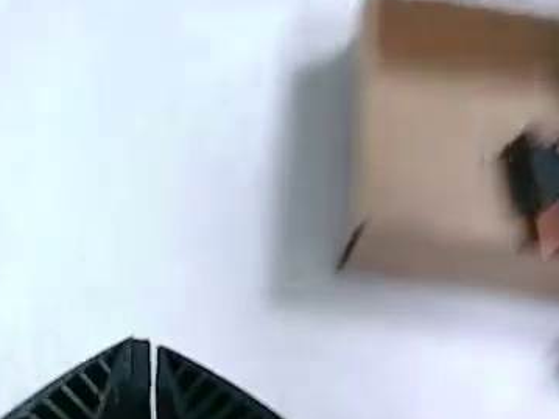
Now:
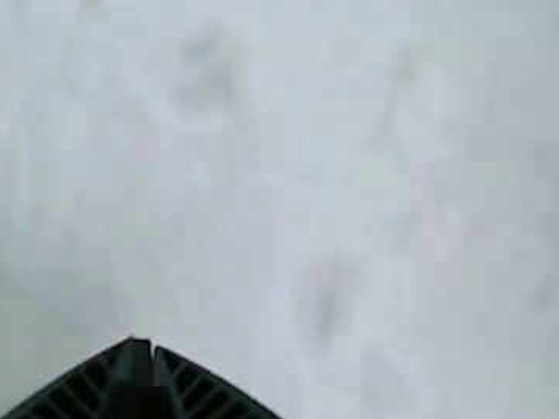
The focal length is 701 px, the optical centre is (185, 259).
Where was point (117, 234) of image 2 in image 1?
out of view
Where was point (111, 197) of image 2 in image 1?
out of view
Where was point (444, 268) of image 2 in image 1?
out of view
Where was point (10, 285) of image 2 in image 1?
out of view
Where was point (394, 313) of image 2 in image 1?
out of view
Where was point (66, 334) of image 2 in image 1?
out of view
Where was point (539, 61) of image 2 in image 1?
out of view
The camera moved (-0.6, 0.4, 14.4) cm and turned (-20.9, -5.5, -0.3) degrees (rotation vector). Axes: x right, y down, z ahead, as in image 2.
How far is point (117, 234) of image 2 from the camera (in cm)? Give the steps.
Same point in image 1: out of view, so can't triangulate
Depth by eye ≈ 15.9 cm
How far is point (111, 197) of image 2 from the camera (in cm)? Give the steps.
Same point in image 1: out of view, so can't triangulate
Depth by eye ≈ 16.0 cm
